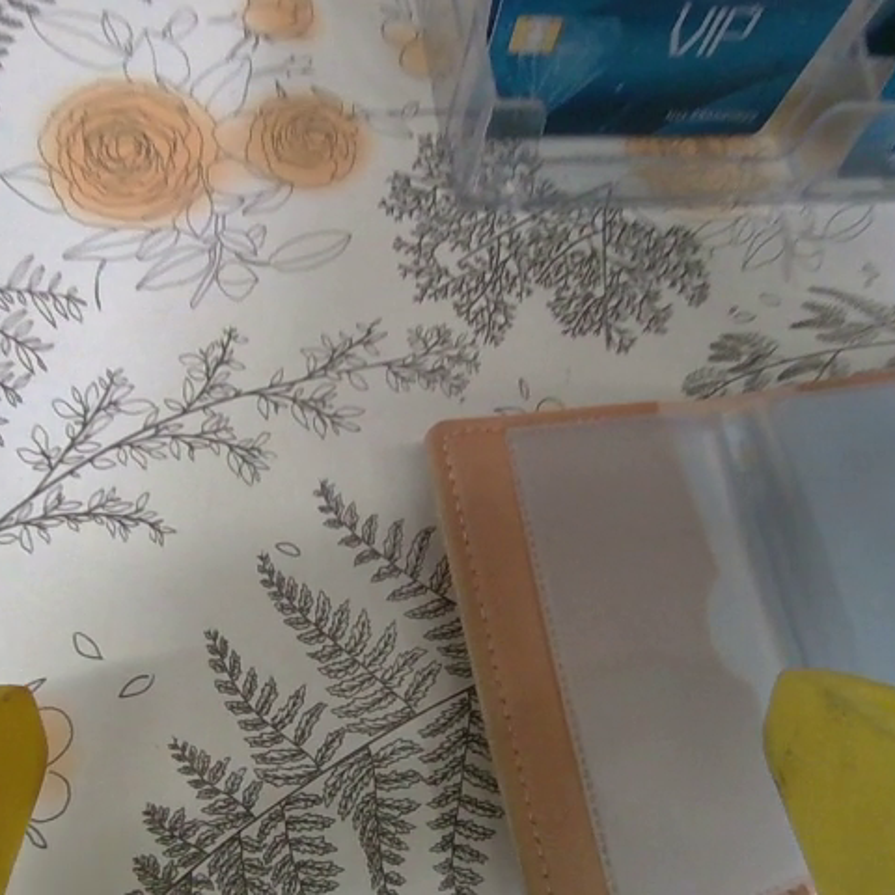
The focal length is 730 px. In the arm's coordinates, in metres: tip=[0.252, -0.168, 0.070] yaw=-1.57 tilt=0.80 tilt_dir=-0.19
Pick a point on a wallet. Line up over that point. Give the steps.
Wallet: pixel (653, 558)
Spot straight below the gripper: (348, 708)
Gap right in the picture ≈ 0.062 m
Gap up in the picture ≈ 0.029 m
Picture right, in the arm's axes = (cos(yaw), sin(yaw)) = (cos(-1.57), sin(-1.57)) = (0.001, -1.000)
Picture up, in the arm's axes = (-sin(yaw), cos(yaw)) = (1.000, 0.001)
Move = gap right * picture right + gap up * picture up = 0.062 * (0.001, -1.000) + 0.029 * (1.000, 0.001) = (0.029, -0.062) m
New position = tip + move = (0.252, -0.168) + (0.029, -0.062) = (0.281, -0.230) m
Distance to move = sqrt(0.029^2 + (-0.062)^2) = 0.068 m
Lined up before the move (within 0.02 m)? 0.068 >= 0.02, so no
